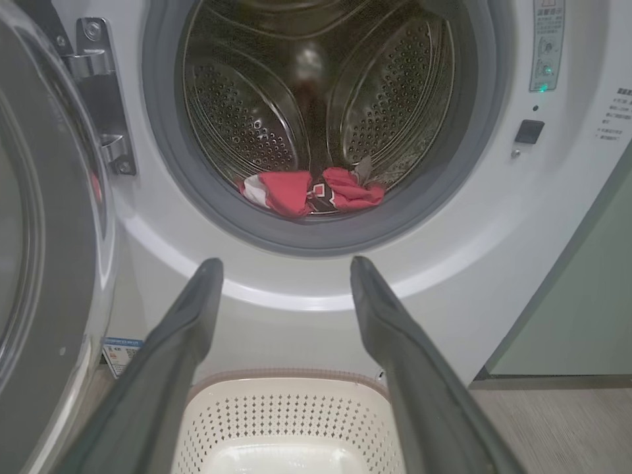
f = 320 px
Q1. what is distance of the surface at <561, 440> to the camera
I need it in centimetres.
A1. Around 57.5 cm

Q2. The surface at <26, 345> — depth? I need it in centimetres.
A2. Around 20.6 cm

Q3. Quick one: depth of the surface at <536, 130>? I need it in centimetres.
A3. Around 33.6 cm

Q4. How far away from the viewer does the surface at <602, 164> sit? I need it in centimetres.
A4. Around 34.0 cm

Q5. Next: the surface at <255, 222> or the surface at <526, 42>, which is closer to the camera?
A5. The surface at <526, 42>

